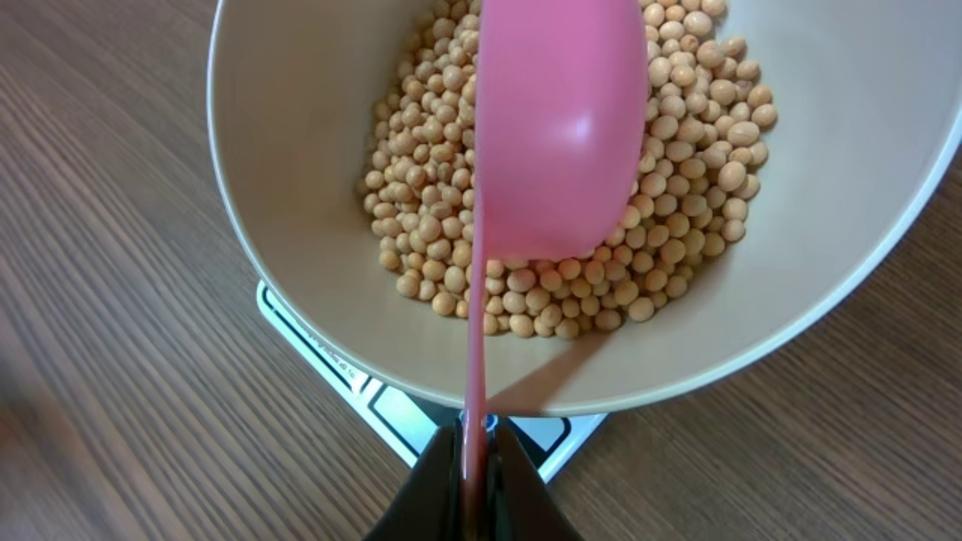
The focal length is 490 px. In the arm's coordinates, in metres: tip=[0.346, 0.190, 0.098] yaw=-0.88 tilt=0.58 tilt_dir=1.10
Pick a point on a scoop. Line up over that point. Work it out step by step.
Scoop: pixel (562, 66)
Spot straight below the gripper: (542, 380)
Error right in the picture ≈ 0.017 m
Error up in the picture ≈ 0.073 m
Picture right, in the arm's axes = (cos(yaw), sin(yaw)) = (cos(-0.88), sin(-0.88)) = (0.637, -0.771)
Picture up, in the arm's axes = (-sin(yaw), cos(yaw)) = (0.771, 0.637)
Move = error right × picture right + error up × picture up = 0.017 × (0.637, -0.771) + 0.073 × (0.771, 0.637) = (0.067, 0.033) m
Goal = tip + move = (0.346, 0.190) + (0.067, 0.033) = (0.413, 0.223) m
Distance to move = √(0.067² + 0.033²) = 0.075 m
Lined up before the move (within 0.02 m)? 0.075 ≥ 0.02, so no
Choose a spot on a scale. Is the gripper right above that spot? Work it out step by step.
Scale: pixel (406, 420)
Spot straight below the gripper: (542, 380)
Error right in the picture ≈ -0.054 m
Error up in the picture ≈ -0.016 m
Picture right, in the arm's axes = (cos(yaw), sin(yaw)) = (cos(-0.88), sin(-0.88)) = (0.637, -0.771)
Picture up, in the arm's axes = (-sin(yaw), cos(yaw)) = (0.771, 0.637)
Move = error right × picture right + error up × picture up = -0.054 × (0.637, -0.771) + (-0.016) × (0.771, 0.637) = (-0.047, 0.031) m
Goal = tip + move = (0.346, 0.190) + (-0.047, 0.031) = (0.299, 0.221) m
Distance to move = √((-0.047)² + 0.031²) = 0.056 m
Lined up (within 0.02 m)? 0.056 ≥ 0.02, so no
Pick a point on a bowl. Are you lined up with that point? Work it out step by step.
Bowl: pixel (857, 57)
Spot straight below the gripper: (542, 380)
Error right in the picture ≈ 0.081 m
Error up in the picture ≈ 0.084 m
Picture right, in the arm's axes = (cos(yaw), sin(yaw)) = (cos(-0.88), sin(-0.88)) = (0.637, -0.771)
Picture up, in the arm's axes = (-sin(yaw), cos(yaw)) = (0.771, 0.637)
Move = error right × picture right + error up × picture up = 0.081 × (0.637, -0.771) + 0.084 × (0.771, 0.637) = (0.116, -0.009) m
Goal = tip + move = (0.346, 0.190) + (0.116, -0.009) = (0.462, 0.181) m
Distance to move = √(0.116² + (-0.009)²) = 0.116 m
Lined up (within 0.02 m)? 0.116 ≥ 0.02, so no
